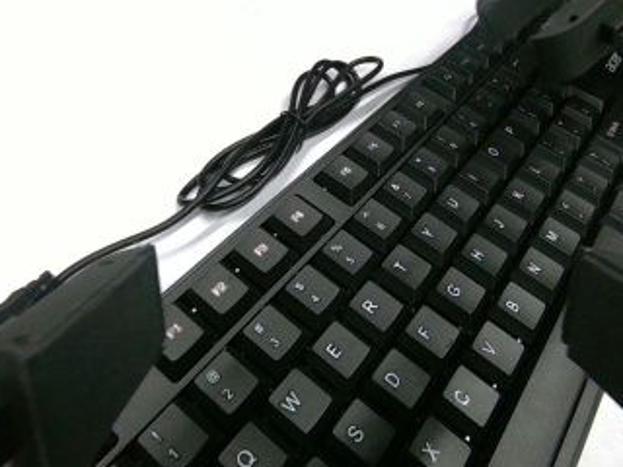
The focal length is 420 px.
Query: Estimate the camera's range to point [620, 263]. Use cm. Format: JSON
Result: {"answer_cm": 7.6}
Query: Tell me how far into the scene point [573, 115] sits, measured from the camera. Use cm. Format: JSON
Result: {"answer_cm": 20.2}
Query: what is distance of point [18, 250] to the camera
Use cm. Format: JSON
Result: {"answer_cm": 16.3}
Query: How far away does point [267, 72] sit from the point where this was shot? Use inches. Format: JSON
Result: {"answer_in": 9.2}
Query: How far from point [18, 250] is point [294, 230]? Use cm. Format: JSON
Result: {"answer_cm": 10.6}
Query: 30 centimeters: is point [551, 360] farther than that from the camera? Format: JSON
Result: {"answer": false}
